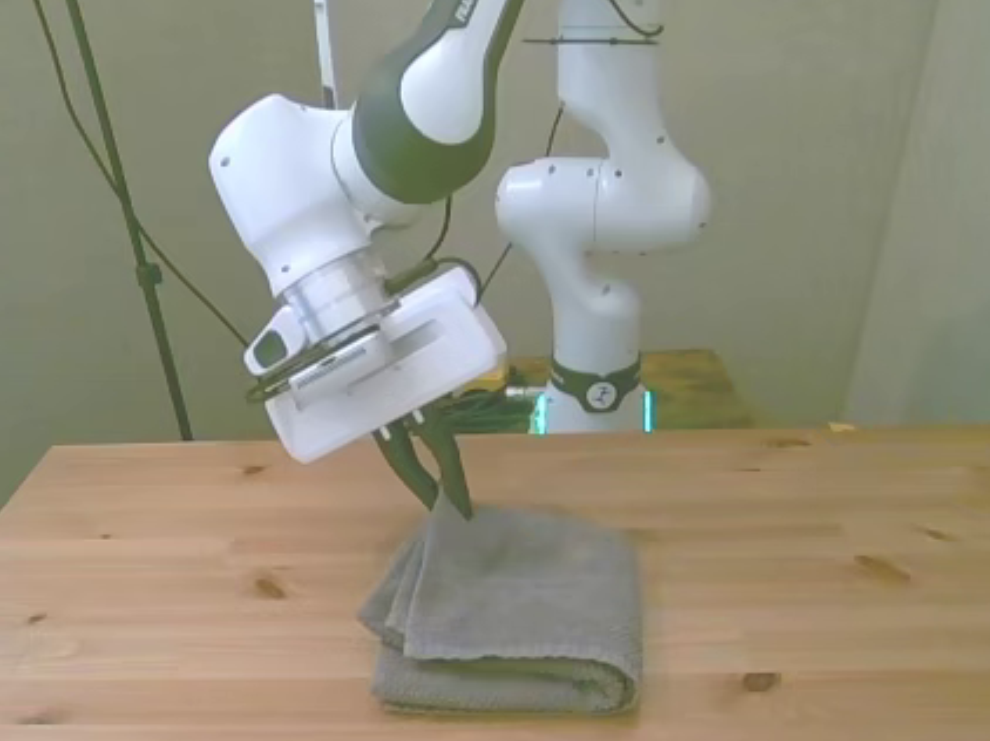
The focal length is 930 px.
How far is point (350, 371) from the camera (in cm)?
72.7
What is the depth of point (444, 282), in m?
0.689
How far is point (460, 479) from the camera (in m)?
0.752
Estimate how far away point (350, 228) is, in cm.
69.6
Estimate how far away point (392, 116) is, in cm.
61.8
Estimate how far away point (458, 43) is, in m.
0.643
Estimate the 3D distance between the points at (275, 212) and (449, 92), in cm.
14.9
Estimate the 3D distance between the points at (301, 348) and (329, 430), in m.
0.073
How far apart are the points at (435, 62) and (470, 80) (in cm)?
2.7
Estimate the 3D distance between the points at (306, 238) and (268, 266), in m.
0.039
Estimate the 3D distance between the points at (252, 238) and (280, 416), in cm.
14.2
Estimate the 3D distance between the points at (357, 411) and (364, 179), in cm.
17.4
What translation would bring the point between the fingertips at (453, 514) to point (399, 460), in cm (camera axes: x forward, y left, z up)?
-1.6, 4.3, 4.4
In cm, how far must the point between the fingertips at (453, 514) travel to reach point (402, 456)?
6.5
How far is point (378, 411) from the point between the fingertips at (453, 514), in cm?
10.6
